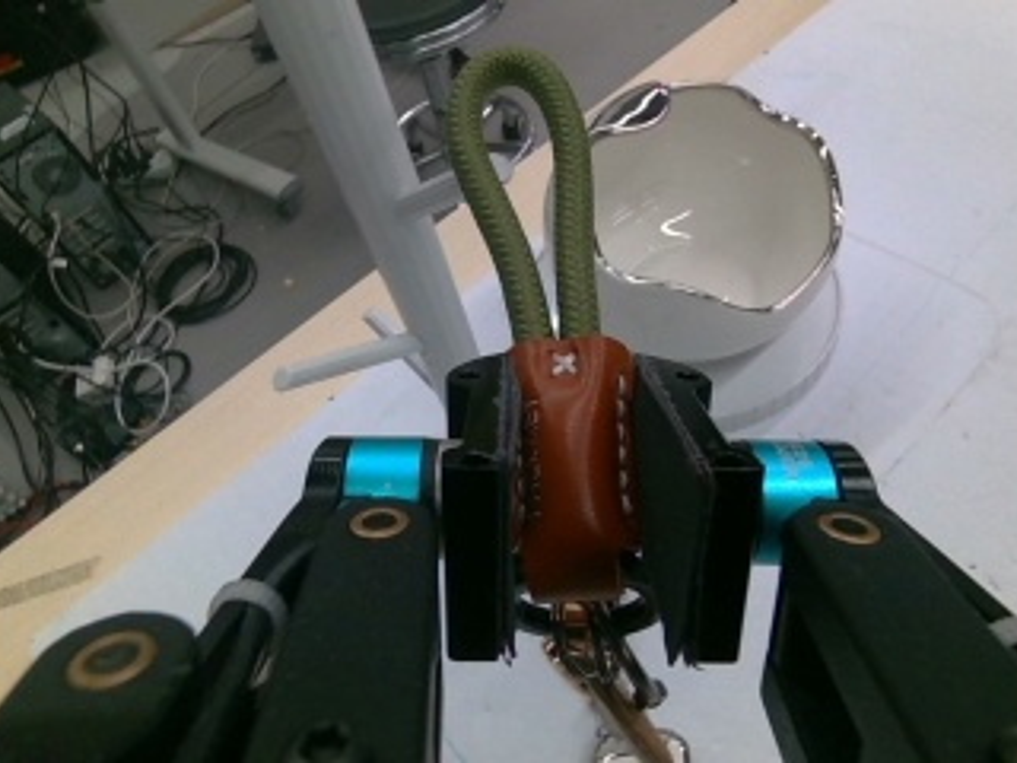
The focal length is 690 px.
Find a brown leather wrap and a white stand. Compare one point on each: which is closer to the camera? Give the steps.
Brown leather wrap: at (576, 532), depth ≈ 9.0 cm
White stand: at (185, 144), depth ≈ 166.2 cm
Comparison: 9.0 < 166.2
Answer: brown leather wrap
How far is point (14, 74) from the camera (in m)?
2.191
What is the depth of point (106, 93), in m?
1.997
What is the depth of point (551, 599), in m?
0.093
